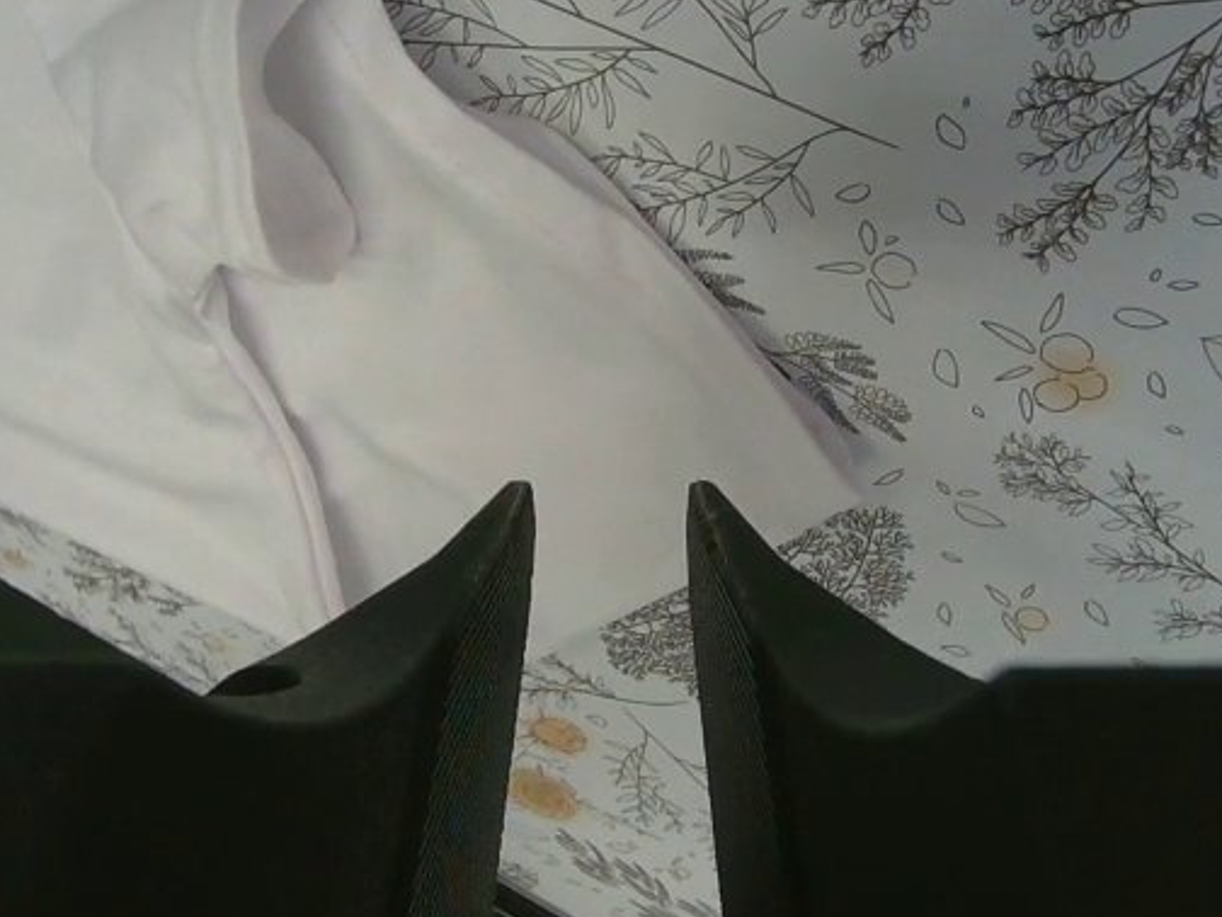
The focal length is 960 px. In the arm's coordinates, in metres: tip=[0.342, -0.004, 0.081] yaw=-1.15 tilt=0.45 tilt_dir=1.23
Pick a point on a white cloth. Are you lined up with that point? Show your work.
White cloth: at (107, 103)
Spot straight below the gripper: (719, 306)
Offset right in the picture ≈ -0.135 m
Offset up in the picture ≈ 0.036 m
Picture right, in the arm's axes = (cos(yaw), sin(yaw)) = (cos(-1.15), sin(-1.15)) = (0.408, -0.913)
Picture up, in the arm's axes = (-sin(yaw), cos(yaw)) = (0.913, 0.408)
Move = offset right * picture right + offset up * picture up = -0.135 * (0.408, -0.913) + 0.036 * (0.913, 0.408) = (-0.022, 0.138) m
New position = tip + move = (0.342, -0.004) + (-0.022, 0.138) = (0.320, 0.134) m
Length of the move = sqrt((-0.022)^2 + 0.138^2) = 0.140 m
Lined up (within 0.02 m)? 0.140 >= 0.02, so no
